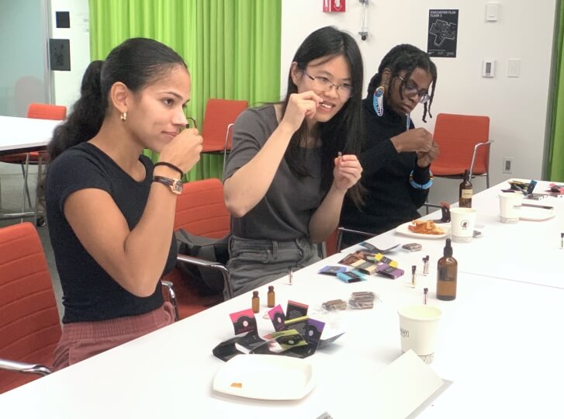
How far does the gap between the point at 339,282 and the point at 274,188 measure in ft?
1.73

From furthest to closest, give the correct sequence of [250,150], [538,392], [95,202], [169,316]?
[250,150] > [169,316] > [95,202] > [538,392]

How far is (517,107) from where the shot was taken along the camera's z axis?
4949mm

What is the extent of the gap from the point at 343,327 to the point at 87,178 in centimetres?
66

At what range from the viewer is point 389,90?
293 cm

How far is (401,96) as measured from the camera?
2.89 metres

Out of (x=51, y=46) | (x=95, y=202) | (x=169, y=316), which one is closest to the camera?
(x=95, y=202)

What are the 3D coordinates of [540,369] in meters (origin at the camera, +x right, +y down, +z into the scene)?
(0.50, 0.31, 1.33)

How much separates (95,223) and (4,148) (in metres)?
2.65

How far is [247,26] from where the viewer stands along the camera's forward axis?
19.6 feet

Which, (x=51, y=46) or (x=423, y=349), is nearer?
(x=423, y=349)

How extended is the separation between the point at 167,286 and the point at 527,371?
3.63 feet

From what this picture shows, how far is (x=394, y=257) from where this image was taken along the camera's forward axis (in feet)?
6.79

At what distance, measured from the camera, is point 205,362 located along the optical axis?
1.31 meters

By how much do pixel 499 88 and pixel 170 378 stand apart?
14.1 feet

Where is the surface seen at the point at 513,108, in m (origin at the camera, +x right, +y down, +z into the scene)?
(1.67, -0.73, 4.96)

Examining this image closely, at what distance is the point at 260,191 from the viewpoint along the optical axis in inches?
78.8

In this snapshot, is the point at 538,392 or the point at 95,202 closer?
the point at 538,392

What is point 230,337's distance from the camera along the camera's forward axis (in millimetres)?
1438

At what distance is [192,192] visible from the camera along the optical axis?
8.25 feet

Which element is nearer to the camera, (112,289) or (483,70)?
(112,289)

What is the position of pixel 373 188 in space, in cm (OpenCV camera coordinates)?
(39, -9, 293)

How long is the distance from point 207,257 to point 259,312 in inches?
29.0
